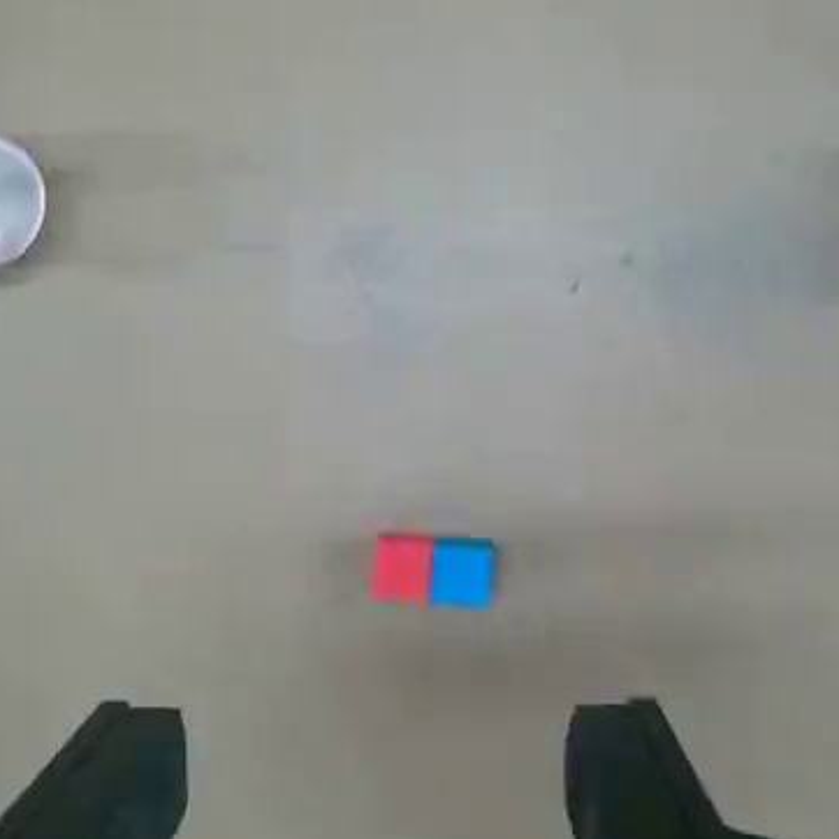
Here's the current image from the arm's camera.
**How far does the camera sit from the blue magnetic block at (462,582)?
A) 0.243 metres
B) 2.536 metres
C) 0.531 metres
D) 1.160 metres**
C

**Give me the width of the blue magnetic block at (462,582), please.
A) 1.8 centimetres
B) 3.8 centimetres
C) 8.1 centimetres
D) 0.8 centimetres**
B

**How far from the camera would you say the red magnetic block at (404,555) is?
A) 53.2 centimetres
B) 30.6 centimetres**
A

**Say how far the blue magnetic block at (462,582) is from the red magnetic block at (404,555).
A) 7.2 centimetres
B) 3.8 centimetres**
B

